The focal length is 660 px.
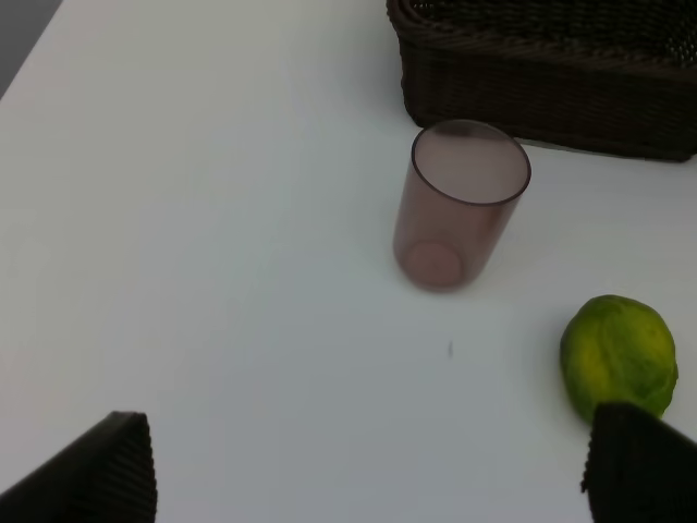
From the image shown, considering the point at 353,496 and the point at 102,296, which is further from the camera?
the point at 102,296

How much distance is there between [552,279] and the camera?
17.79 inches

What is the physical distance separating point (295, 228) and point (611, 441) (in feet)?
1.17

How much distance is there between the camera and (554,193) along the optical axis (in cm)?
50.1

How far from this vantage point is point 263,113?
1.692 feet

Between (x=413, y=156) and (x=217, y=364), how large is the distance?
0.542ft

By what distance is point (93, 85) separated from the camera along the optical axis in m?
0.51

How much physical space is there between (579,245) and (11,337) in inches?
14.69

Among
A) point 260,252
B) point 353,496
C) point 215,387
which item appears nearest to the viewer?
point 353,496

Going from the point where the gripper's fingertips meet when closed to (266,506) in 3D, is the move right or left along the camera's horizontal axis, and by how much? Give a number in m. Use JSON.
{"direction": "left", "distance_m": 0.049}

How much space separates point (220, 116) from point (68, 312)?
19.3 centimetres

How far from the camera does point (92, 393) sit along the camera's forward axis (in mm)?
370

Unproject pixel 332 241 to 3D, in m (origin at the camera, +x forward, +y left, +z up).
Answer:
(0.451, 0.015, 0.017)

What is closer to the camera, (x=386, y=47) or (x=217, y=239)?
(x=217, y=239)

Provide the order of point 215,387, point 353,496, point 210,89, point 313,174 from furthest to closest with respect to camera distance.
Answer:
point 210,89, point 313,174, point 215,387, point 353,496

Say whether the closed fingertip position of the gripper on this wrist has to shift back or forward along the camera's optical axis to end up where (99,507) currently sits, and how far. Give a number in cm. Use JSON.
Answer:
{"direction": "back", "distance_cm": 2.6}

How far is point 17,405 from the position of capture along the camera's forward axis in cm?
36.1

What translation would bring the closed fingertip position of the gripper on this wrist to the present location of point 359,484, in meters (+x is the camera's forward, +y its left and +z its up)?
(0.231, 0.001, -0.086)

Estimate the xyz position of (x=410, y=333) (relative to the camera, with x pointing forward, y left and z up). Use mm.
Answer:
(414, -35, -42)

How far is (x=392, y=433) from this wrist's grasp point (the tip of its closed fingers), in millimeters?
259

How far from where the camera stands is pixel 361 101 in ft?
1.76

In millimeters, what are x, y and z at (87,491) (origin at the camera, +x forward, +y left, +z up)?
(94, 37, -32)

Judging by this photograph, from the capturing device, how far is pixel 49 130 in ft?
1.58

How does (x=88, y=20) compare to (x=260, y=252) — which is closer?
(x=260, y=252)

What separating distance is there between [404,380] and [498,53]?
227 millimetres

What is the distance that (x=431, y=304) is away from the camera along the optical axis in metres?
0.43

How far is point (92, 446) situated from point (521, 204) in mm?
428
